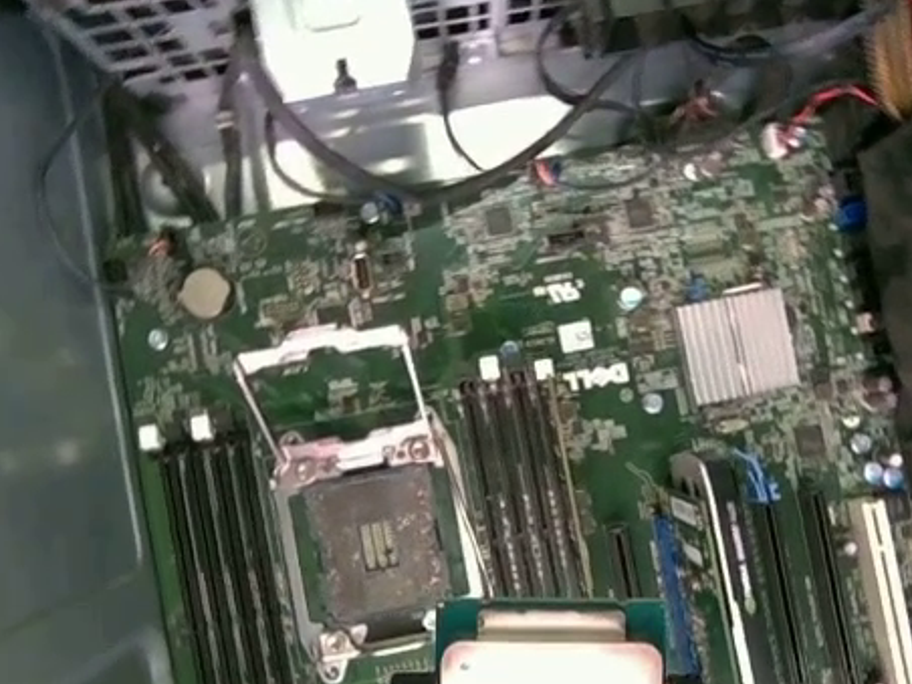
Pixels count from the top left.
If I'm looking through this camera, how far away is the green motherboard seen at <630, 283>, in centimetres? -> 33.1
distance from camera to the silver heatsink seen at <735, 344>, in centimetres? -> 32.6
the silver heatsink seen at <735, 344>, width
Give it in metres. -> 0.044
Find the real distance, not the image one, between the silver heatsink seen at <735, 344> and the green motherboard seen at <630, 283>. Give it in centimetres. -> 4.9
